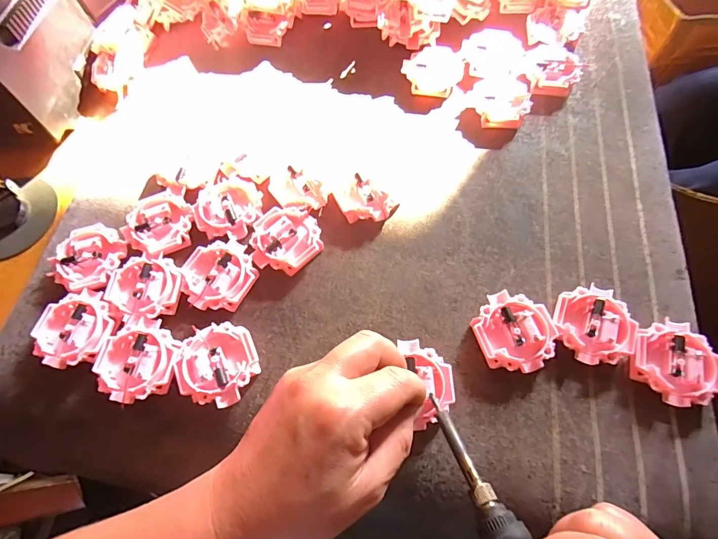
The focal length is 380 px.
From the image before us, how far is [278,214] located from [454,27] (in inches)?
11.03

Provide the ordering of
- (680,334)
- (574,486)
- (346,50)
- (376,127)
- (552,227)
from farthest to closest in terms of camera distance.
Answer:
(346,50)
(376,127)
(552,227)
(680,334)
(574,486)

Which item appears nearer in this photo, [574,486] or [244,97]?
[574,486]

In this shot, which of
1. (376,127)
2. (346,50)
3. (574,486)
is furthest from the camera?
(346,50)

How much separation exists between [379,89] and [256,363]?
27.9 centimetres

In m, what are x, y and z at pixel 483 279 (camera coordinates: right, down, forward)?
(0.094, 0.007, 0.292)

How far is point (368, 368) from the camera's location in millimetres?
213

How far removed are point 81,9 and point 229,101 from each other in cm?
17.7

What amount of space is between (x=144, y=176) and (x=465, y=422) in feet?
1.078

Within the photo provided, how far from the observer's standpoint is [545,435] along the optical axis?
0.246m

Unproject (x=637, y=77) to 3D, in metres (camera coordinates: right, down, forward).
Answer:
(0.270, -0.186, 0.373)

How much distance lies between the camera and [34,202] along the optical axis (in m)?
0.341

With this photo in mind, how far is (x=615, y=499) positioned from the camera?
231 mm

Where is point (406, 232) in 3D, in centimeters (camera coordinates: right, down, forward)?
(3.8, -2.9, 30.9)

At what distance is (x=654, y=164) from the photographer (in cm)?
33.0

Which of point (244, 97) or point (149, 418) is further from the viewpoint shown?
point (244, 97)

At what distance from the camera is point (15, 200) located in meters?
0.336

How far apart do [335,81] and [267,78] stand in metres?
0.068

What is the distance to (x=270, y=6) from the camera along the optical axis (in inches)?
15.37

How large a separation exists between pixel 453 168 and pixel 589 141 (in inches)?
5.01

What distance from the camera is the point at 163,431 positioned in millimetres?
258

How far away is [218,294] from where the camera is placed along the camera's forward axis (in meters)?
0.277
